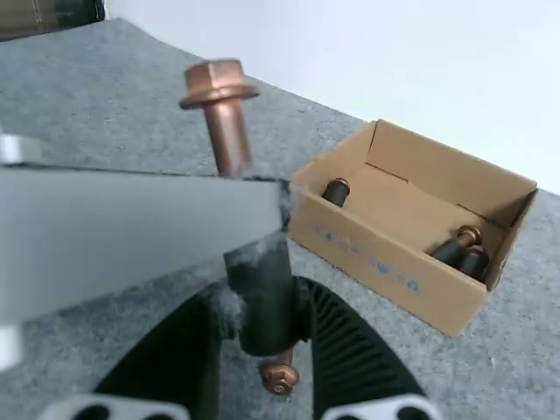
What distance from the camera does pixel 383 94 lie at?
462 mm

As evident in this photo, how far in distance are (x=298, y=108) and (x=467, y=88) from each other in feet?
0.688

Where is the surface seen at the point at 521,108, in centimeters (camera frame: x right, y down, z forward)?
(23.2, -10.3, 39.8)

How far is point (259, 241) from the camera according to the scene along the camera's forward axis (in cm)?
10.8

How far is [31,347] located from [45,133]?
0.284m

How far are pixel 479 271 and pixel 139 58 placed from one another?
0.590 meters

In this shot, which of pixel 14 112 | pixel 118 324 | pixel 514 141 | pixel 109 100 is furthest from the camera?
pixel 109 100

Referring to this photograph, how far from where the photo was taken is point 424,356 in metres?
0.259

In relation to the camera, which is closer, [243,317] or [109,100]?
[243,317]

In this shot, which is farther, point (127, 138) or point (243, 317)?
point (127, 138)

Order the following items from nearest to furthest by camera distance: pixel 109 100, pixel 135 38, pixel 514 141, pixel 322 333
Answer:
1. pixel 322 333
2. pixel 514 141
3. pixel 109 100
4. pixel 135 38

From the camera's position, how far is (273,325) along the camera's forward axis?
111 mm

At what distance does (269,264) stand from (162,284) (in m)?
0.198

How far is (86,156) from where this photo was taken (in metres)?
0.405

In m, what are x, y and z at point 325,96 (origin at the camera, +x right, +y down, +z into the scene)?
(0.045, -0.144, 0.500)

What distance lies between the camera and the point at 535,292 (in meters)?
0.321

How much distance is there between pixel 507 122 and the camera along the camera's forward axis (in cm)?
41.0

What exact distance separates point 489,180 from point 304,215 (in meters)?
0.183

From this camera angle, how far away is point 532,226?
0.400m

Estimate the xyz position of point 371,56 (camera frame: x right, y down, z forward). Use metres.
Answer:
(0.092, -0.175, 0.449)

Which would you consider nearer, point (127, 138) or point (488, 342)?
point (488, 342)

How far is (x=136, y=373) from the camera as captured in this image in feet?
0.256

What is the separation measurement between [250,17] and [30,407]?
0.464 metres
